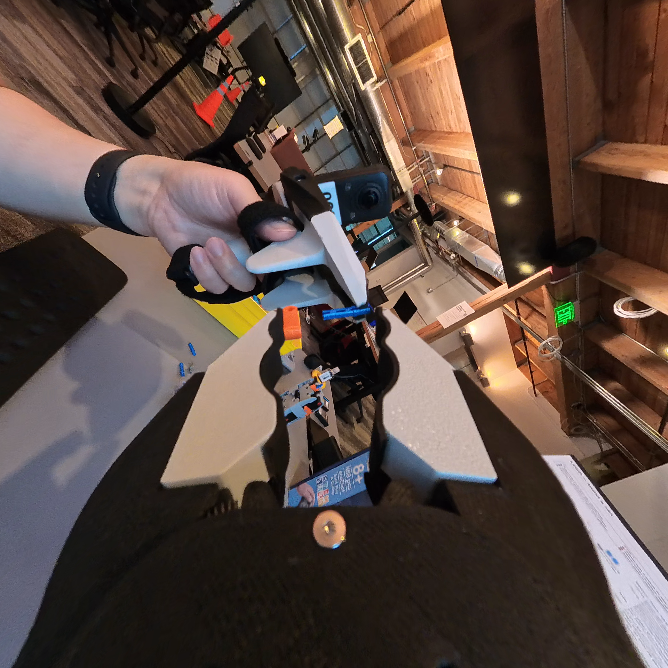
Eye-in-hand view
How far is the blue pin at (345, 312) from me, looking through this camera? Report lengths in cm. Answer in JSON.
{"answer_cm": 14.0}

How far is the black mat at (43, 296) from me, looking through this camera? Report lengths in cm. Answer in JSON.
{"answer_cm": 31.0}

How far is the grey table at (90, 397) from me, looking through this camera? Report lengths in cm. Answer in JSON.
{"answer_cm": 31.8}

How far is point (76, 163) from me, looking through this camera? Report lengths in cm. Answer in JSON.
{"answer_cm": 20.3}

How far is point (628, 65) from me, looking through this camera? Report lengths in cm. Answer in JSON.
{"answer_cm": 215.2}

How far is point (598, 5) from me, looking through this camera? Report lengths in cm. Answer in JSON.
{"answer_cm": 208.8}

